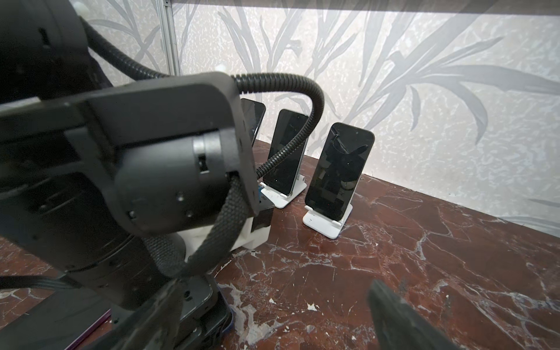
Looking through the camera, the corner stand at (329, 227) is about 348 mm away.
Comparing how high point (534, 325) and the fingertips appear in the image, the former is lower.
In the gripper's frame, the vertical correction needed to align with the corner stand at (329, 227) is 143 mm down.
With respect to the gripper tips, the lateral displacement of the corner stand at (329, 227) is 96 mm to the right.
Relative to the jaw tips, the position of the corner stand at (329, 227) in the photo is higher.
